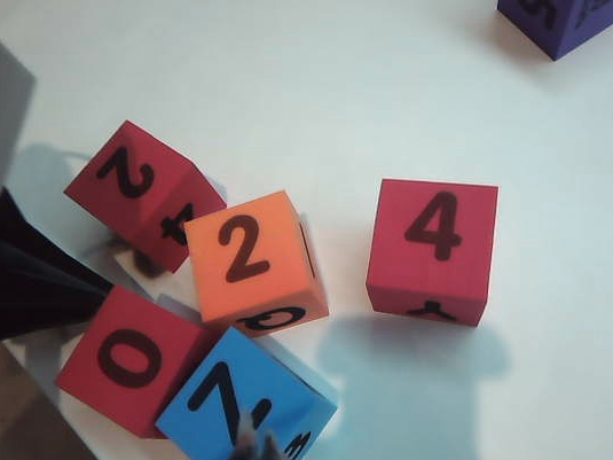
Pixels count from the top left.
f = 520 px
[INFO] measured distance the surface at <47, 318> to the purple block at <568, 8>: 30 centimetres
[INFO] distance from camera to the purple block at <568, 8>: 26 centimetres
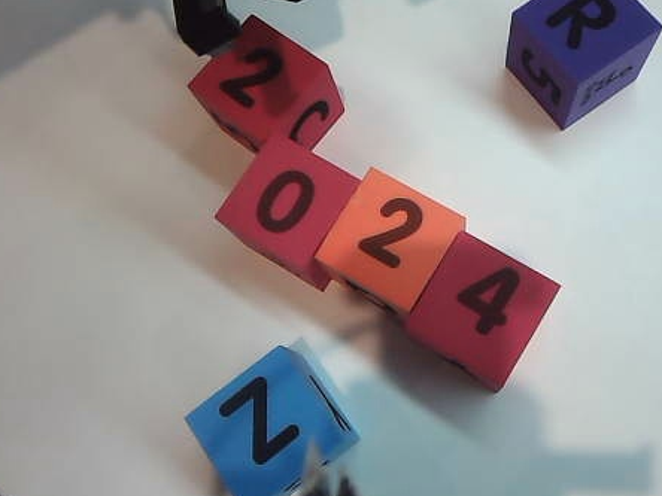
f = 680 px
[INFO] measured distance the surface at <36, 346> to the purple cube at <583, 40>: 32 centimetres
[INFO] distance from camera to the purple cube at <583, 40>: 31 centimetres
